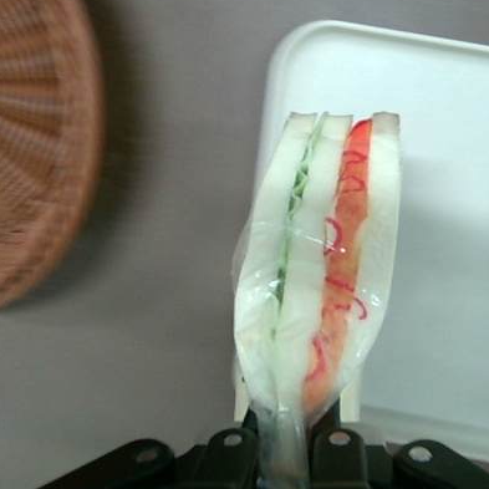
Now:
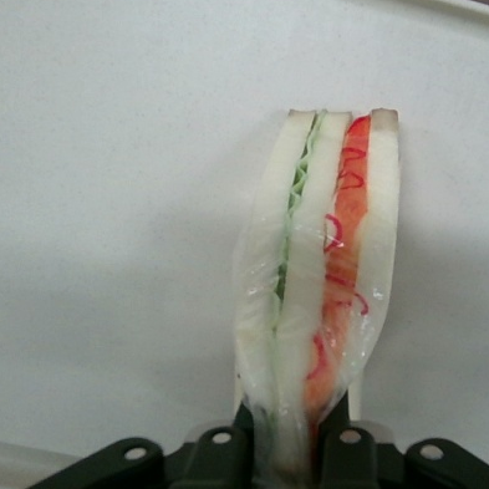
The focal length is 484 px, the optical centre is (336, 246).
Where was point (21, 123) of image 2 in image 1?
hidden
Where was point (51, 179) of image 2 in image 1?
hidden
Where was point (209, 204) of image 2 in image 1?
[454, 223]
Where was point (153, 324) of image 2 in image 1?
[410, 307]
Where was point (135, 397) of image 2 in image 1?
[393, 359]
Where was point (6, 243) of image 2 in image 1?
hidden
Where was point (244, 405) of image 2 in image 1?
on the gripper
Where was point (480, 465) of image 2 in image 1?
on the gripper
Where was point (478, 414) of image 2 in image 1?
out of view
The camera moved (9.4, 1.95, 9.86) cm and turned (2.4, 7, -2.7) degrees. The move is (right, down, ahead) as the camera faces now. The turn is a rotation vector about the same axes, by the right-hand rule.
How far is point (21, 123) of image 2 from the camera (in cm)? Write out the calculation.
Same point in image 1: hidden, so can't triangulate
Depth ≈ 20.7 cm
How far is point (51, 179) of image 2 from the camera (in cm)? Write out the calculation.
Same point in image 1: hidden, so can't triangulate
Depth ≈ 21.2 cm
